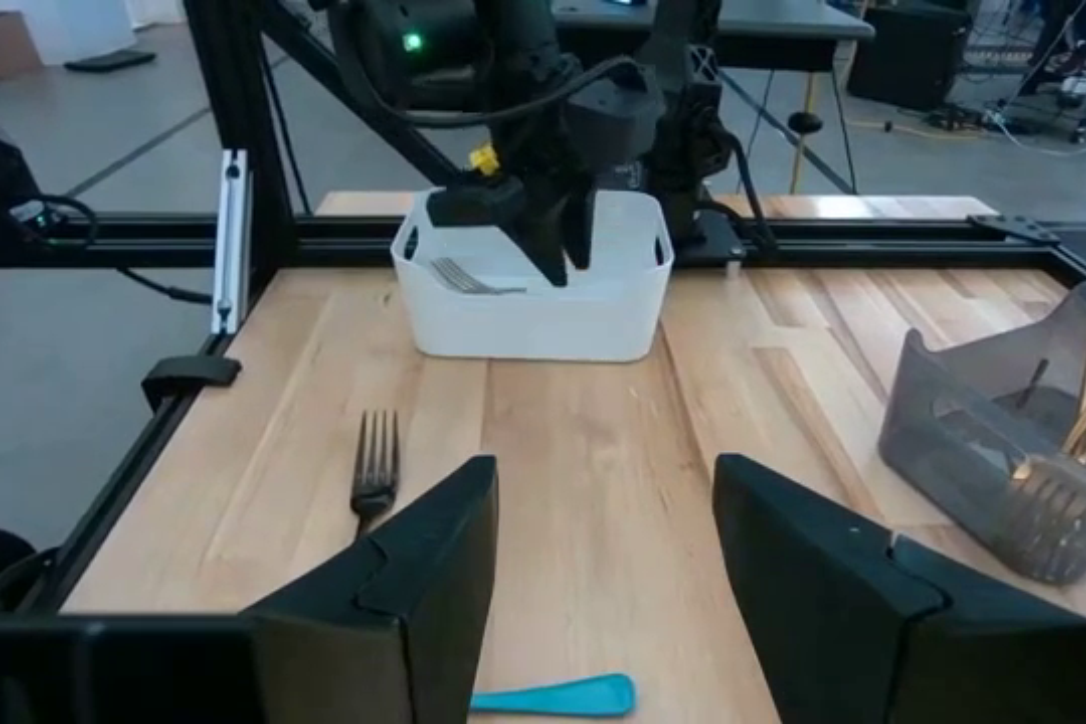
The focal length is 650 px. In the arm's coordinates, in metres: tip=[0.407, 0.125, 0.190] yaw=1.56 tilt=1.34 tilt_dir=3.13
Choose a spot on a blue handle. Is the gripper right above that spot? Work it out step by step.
Blue handle: pixel (602, 694)
Going straight down, the gripper lands: below the picture
Gap right in the picture ≈ 0.012 m
Gap up in the picture ≈ 0.072 m
Picture right, in the arm's axes = (cos(yaw), sin(yaw)) = (cos(1.56), sin(1.56)) = (0.011, 1.000)
Picture up, in the arm's axes = (-sin(yaw), cos(yaw)) = (-1.000, 0.011)
Move = gap right × picture right + gap up × picture up = 0.012 × (0.011, 1.000) + 0.072 × (-1.000, 0.011) = (-0.072, 0.013) m
Target = tip + move = (0.407, 0.125) + (-0.072, 0.013) = (0.335, 0.138) m
Length of the move = √((-0.072)² + 0.013²) = 0.073 m
Lined up (within 0.02 m)? 0.073 ≥ 0.02, so no
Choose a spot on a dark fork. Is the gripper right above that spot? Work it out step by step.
Dark fork: pixel (373, 493)
Going straight down, the gripper lands: below the picture
Gap right in the picture ≈ -0.111 m
Gap up in the picture ≈ 0.183 m
Picture right, in the arm's axes = (cos(yaw), sin(yaw)) = (cos(1.56), sin(1.56)) = (0.011, 1.000)
Picture up, in the arm's axes = (-sin(yaw), cos(yaw)) = (-1.000, 0.011)
Move = gap right × picture right + gap up × picture up = -0.111 × (0.011, 1.000) + 0.183 × (-1.000, 0.011) = (-0.184, -0.109) m
Target = tip + move = (0.407, 0.125) + (-0.184, -0.109) = (0.223, 0.016) m
Length of the move = √((-0.184)² + (-0.109)²) = 0.214 m
Lined up (within 0.02 m)? 0.214 ≥ 0.02, so no
